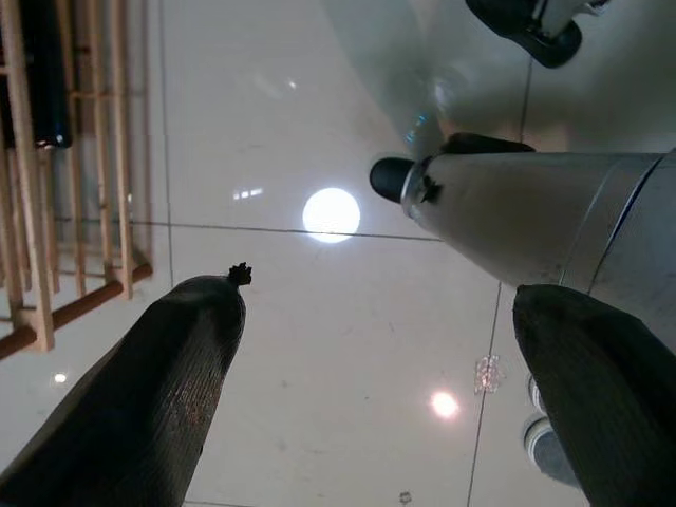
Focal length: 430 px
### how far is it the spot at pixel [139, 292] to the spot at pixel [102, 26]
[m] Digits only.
0.408

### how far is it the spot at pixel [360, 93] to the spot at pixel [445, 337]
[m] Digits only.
0.417

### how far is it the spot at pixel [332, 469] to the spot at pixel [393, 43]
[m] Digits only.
0.735

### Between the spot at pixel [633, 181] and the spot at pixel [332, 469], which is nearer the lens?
spot at pixel [633, 181]

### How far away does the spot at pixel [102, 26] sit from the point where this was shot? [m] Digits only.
0.604

